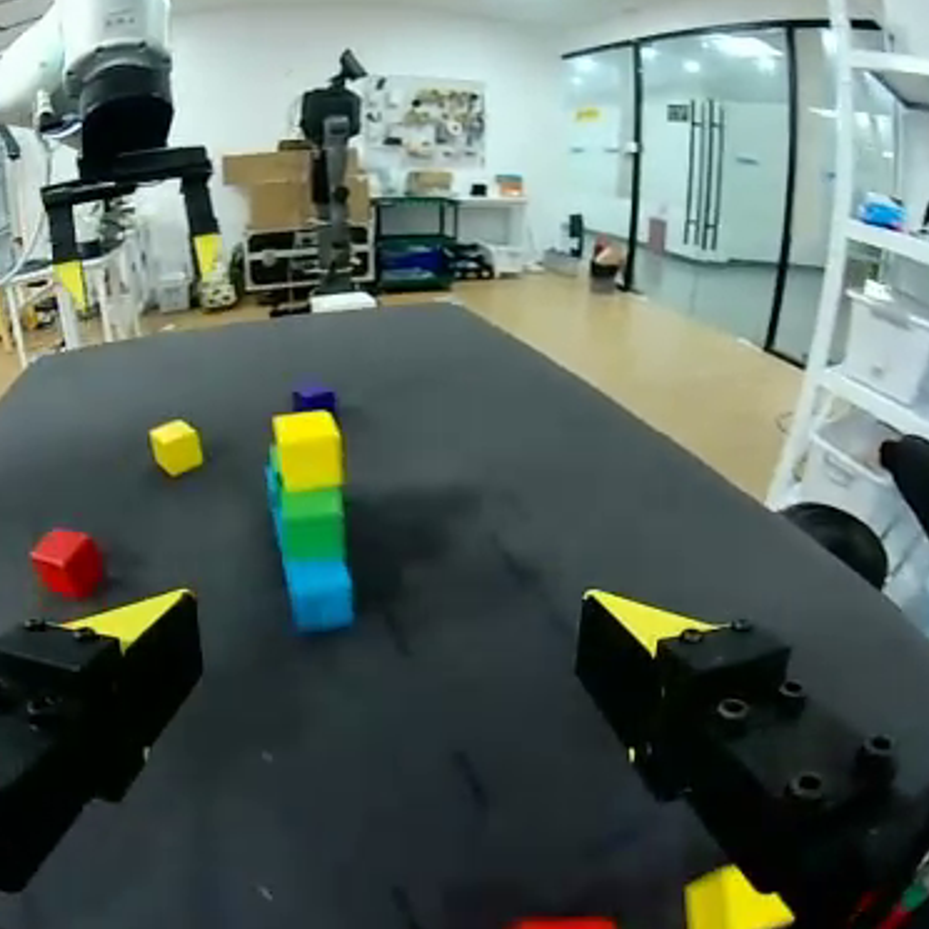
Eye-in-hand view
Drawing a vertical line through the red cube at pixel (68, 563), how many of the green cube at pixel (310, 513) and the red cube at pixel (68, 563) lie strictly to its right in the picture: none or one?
One.

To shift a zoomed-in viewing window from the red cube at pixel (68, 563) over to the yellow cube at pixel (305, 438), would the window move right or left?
Right.

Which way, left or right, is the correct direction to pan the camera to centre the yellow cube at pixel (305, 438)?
Left.

